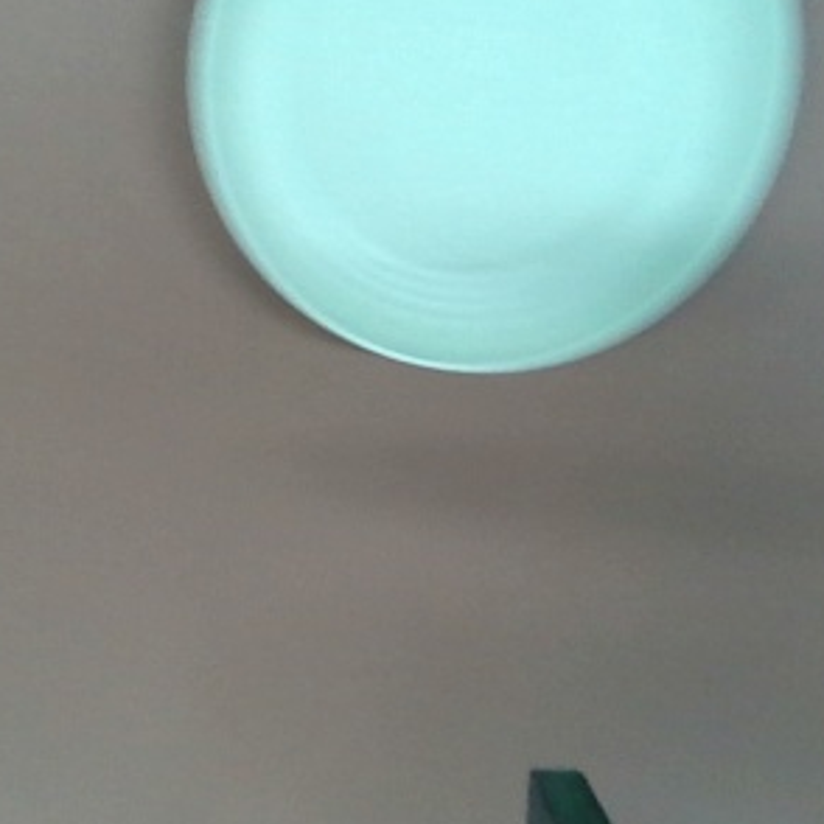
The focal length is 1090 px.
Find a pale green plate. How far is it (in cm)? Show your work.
Location: (497, 37)
Edge pixels: (191, 63), (800, 63)
Size in pixels = 800 − 191 = 609 px
Real size ≈ 23.3 cm
Distance from the camera = focal length × real size / size in pixels = 1090 × 23.3 / 609 = 41.7 cm
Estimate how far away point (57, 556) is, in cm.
50.9
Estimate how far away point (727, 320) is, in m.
0.468
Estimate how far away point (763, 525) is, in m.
0.501
